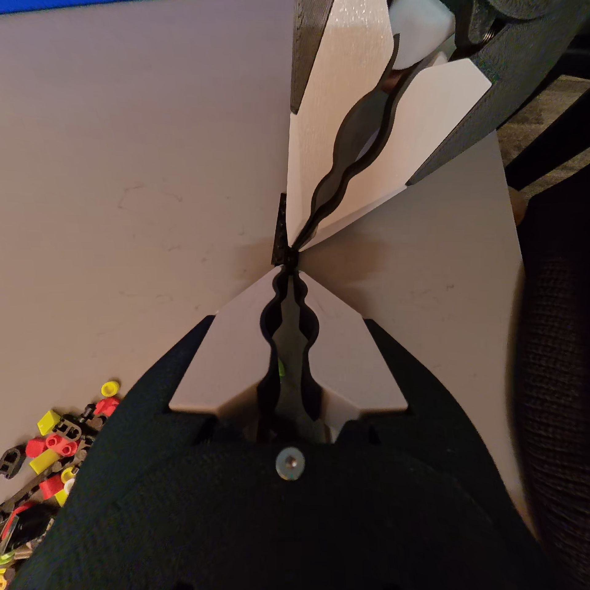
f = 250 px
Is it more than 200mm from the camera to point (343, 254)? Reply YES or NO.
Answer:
NO
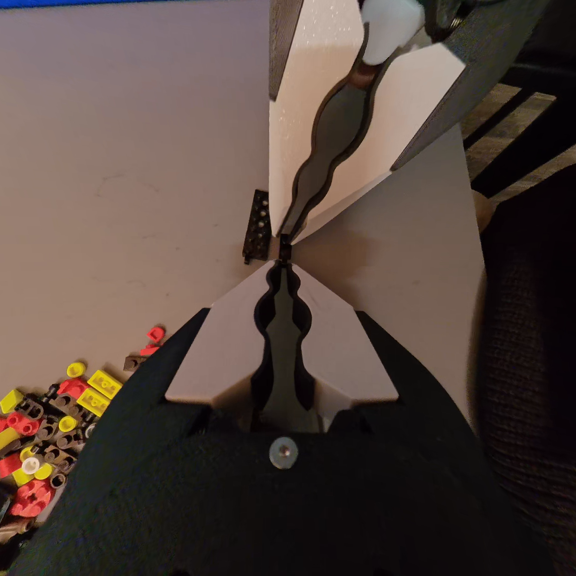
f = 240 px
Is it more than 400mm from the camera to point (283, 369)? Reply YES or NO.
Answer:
NO
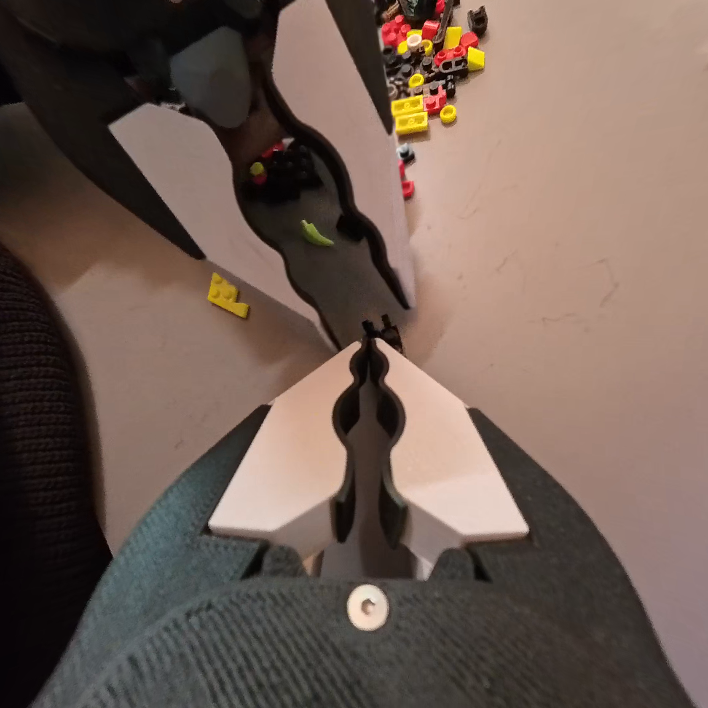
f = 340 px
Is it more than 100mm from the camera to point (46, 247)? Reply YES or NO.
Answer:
YES
